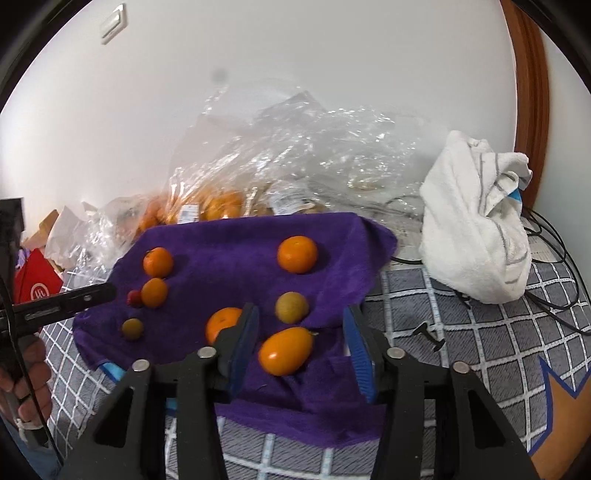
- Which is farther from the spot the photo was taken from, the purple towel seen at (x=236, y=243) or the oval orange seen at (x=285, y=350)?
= purple towel
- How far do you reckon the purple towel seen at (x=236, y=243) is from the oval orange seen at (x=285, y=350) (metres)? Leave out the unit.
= 0.170
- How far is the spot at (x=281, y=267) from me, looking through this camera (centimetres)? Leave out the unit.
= 23.6
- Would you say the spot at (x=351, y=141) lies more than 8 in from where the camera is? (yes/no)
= Yes
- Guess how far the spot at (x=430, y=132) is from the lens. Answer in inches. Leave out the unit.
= 12.1
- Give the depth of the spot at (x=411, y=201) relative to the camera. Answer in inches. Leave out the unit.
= 11.1
